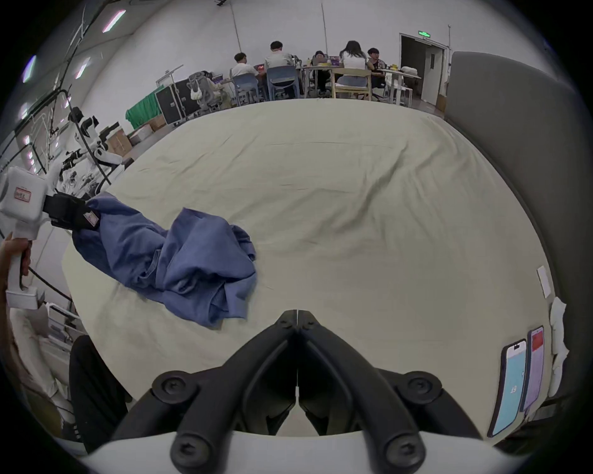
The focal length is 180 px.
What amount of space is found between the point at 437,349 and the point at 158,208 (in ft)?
2.07

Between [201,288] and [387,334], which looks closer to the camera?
[387,334]

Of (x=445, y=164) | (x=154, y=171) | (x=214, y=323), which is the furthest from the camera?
(x=154, y=171)

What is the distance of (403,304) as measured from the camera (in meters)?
0.19

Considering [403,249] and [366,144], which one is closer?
[403,249]

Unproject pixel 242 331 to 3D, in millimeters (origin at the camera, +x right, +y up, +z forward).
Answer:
(-66, -116, 193)

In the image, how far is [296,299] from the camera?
0.21 meters

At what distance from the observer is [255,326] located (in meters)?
0.20

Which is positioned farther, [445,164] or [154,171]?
[154,171]

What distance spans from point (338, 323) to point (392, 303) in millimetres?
73

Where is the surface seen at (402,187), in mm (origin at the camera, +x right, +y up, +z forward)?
(218, 101, 318)

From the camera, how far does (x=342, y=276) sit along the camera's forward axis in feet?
0.73

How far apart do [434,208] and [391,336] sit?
254 mm

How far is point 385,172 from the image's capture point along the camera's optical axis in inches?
13.93

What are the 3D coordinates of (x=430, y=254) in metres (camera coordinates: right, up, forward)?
(0.206, -0.026, 0.224)

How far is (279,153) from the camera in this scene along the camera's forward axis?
0.45 m

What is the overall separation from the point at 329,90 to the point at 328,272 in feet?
15.52

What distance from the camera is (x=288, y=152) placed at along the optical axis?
444 mm

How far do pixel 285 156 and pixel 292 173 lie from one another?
91mm

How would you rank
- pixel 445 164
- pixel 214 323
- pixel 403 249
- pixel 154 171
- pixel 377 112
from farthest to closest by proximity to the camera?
pixel 377 112 > pixel 154 171 > pixel 445 164 > pixel 403 249 > pixel 214 323

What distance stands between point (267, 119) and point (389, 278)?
785mm

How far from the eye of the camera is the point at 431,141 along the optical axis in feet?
1.51

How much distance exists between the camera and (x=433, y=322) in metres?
0.17
